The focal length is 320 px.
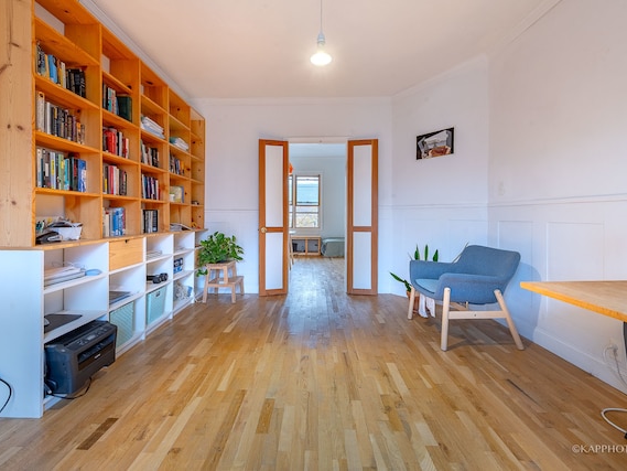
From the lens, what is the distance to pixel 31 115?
5.28 ft

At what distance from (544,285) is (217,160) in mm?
3936

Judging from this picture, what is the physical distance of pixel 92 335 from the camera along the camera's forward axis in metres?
1.83

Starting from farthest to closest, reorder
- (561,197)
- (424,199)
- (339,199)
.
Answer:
(339,199) → (424,199) → (561,197)

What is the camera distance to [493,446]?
1.42 m

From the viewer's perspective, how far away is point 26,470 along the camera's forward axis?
48.9 inches

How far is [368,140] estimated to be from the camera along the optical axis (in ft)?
13.7

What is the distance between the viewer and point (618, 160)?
1.93 metres

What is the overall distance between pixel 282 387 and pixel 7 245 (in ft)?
5.38

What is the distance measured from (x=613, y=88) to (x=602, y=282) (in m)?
1.28

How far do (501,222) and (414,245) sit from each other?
113 centimetres

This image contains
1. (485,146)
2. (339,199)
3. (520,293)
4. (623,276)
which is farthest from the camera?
(339,199)

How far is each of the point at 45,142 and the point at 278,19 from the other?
6.14 ft

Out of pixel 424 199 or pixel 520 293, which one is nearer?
pixel 520 293

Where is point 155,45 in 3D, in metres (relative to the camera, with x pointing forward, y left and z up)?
(2.94, 1.46, 1.75)

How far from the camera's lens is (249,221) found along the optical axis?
4360mm

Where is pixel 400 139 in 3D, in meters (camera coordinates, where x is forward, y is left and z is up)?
(4.19, -1.13, 1.25)

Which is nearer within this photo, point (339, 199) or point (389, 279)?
point (389, 279)

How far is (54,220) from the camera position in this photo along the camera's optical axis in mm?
2078

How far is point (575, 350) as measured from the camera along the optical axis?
2.21 meters

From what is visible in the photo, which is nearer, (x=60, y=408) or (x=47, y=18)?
(x=60, y=408)

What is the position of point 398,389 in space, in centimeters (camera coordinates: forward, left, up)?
(188, -49, -90)

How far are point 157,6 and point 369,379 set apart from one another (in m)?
3.04
